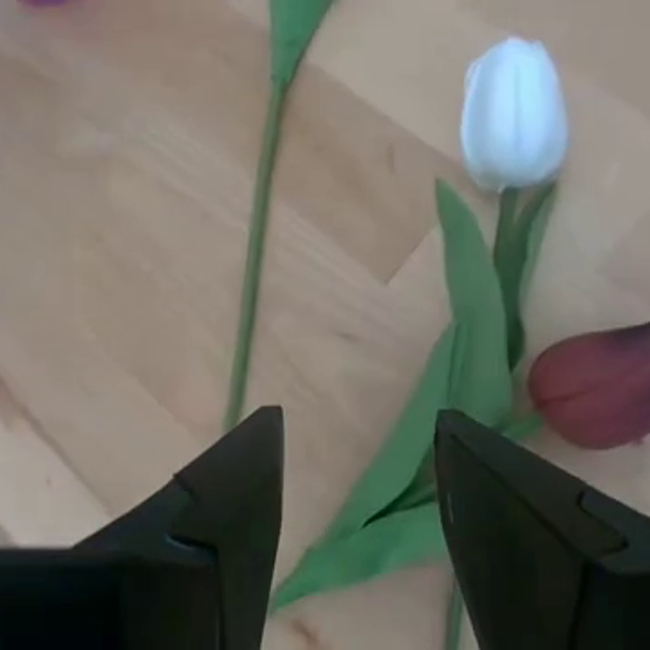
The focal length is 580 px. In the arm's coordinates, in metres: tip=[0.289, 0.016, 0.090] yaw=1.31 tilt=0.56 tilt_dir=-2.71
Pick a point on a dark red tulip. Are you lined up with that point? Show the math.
Dark red tulip: at (620, 380)
Spot straight below the gripper: (438, 399)
Error right in the image ≈ 0.052 m
Error up in the image ≈ 0.008 m
Image right, in the arm's axes = (cos(yaw), sin(yaw)) = (cos(1.31), sin(1.31)) = (0.258, 0.966)
Image up, in the arm's axes = (-sin(yaw), cos(yaw)) = (-0.966, 0.258)
Move = error right · image right + error up · image up = 0.052 · (0.258, 0.966) + 0.008 · (-0.966, 0.258) = (0.006, 0.052) m
Target = tip + move = (0.289, 0.016) + (0.006, 0.052) = (0.295, 0.068) m
Length of the move = √(0.006² + 0.052²) = 0.052 m
Lined up (within 0.02 m)? 0.052 ≥ 0.02, so no
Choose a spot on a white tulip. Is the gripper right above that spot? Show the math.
White tulip: at (515, 132)
Spot straight below the gripper: (438, 399)
Error right in the image ≈ 0.026 m
Error up in the image ≈ 0.080 m
Image right, in the arm's axes = (cos(yaw), sin(yaw)) = (cos(1.31), sin(1.31)) = (0.258, 0.966)
Image up, in the arm's axes = (-sin(yaw), cos(yaw)) = (-0.966, 0.258)
Move = error right · image right + error up · image up = 0.026 · (0.258, 0.966) + 0.080 · (-0.966, 0.258) = (-0.071, 0.046) m
Target = tip + move = (0.289, 0.016) + (-0.071, 0.046) = (0.218, 0.062) m
Length of the move = √((-0.071)² + 0.046²) = 0.085 m
Lined up (within 0.02 m)? 0.085 ≥ 0.02, so no
